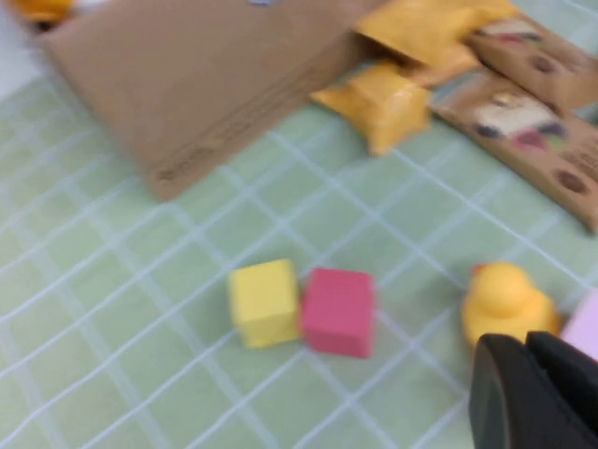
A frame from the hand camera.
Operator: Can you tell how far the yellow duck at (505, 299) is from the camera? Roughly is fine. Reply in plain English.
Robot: Approximately 30cm.
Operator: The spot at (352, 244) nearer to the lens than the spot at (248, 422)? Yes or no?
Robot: no
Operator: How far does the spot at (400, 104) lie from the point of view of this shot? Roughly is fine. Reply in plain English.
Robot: It's roughly 40cm from the lens.
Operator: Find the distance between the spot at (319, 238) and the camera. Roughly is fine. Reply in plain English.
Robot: Its depth is about 40cm.
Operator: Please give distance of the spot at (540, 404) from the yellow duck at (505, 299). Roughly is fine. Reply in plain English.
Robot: roughly 23cm
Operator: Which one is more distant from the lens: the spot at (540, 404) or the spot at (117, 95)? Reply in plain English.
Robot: I think the spot at (117, 95).
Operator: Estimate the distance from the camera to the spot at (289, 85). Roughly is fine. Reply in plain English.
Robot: It's 43cm away.
